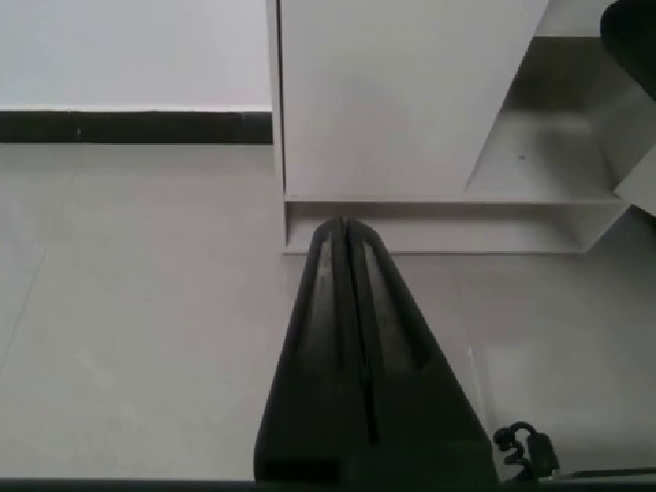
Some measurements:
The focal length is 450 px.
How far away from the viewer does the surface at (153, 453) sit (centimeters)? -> 50.2 cm
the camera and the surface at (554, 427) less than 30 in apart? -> yep
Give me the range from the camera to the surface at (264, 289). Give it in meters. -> 0.632 m
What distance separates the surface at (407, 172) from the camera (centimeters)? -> 54.1 cm
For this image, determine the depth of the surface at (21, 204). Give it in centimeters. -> 68.2 cm
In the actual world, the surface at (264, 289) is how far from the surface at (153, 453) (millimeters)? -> 247 mm
